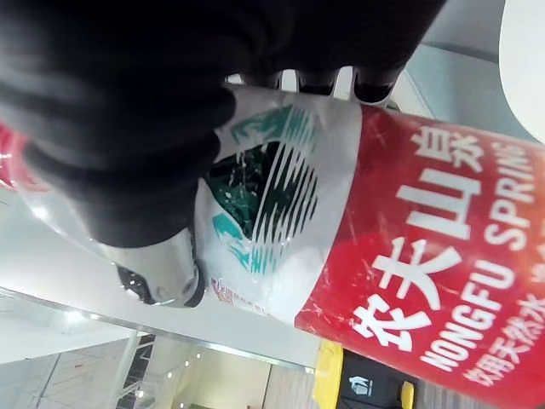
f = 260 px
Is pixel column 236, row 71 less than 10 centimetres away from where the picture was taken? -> yes
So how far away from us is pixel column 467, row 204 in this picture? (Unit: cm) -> 6.8
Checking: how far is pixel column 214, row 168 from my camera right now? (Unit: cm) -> 7.9
